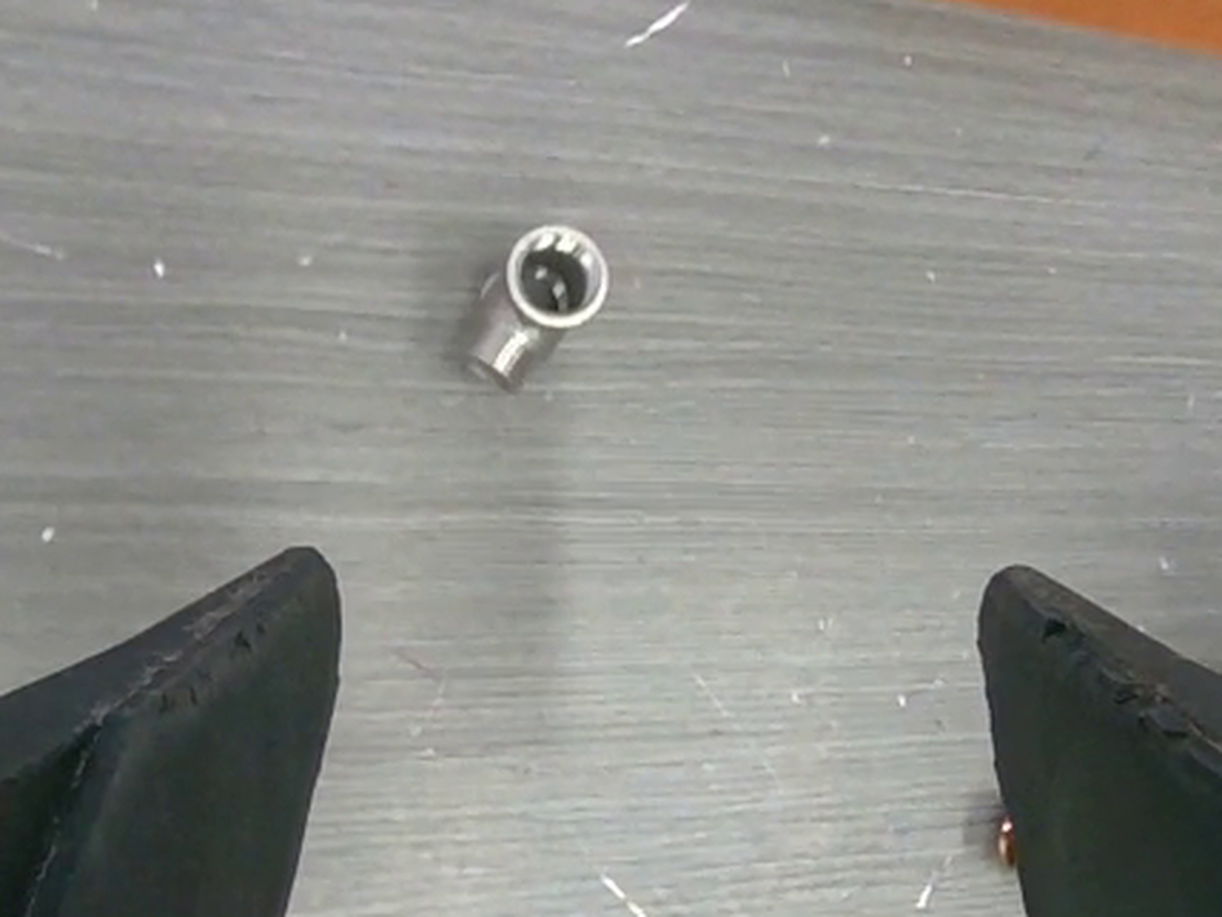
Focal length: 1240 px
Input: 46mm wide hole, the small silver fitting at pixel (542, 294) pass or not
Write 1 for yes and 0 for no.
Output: 1
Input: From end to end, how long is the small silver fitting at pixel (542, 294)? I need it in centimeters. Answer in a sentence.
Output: The maximum extent of the small silver fitting at pixel (542, 294) is roughly 4.7cm.
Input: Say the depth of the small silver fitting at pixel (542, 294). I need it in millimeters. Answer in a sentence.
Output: The small silver fitting at pixel (542, 294) appears at a camera distance of 320mm.
